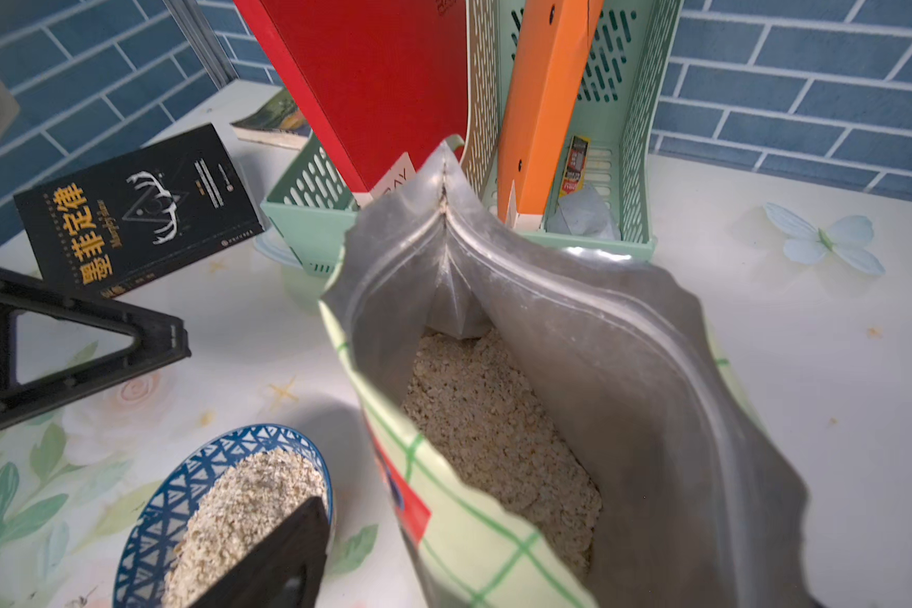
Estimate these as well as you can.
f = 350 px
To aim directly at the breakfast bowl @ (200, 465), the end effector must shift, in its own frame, down.
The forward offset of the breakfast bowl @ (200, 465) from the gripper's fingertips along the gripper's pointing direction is 10cm.
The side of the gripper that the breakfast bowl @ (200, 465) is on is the left.
